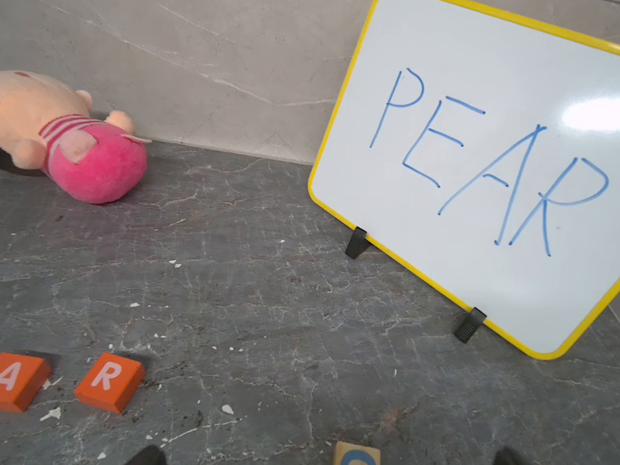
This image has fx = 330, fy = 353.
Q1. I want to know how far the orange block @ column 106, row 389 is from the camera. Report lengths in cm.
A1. 22.3 cm

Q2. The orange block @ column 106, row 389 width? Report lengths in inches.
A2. 1.3 in

